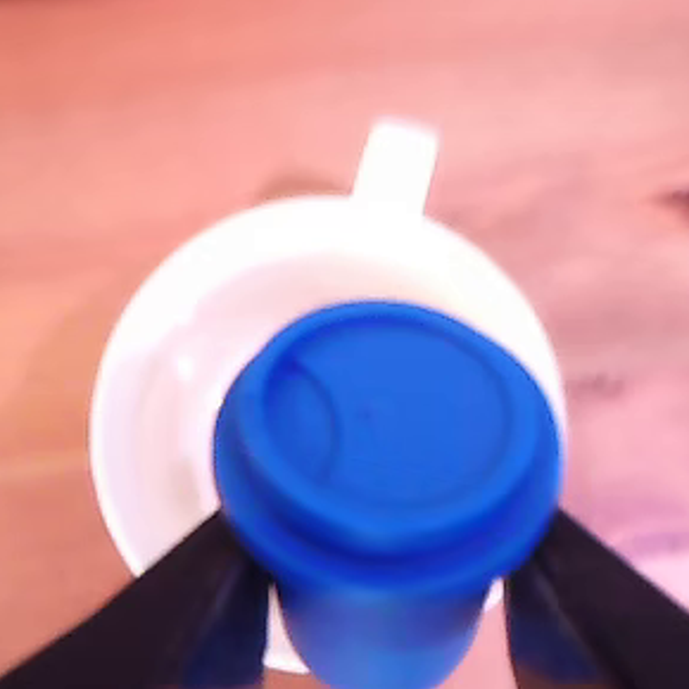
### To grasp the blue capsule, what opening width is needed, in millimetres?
Approximately 29 mm.

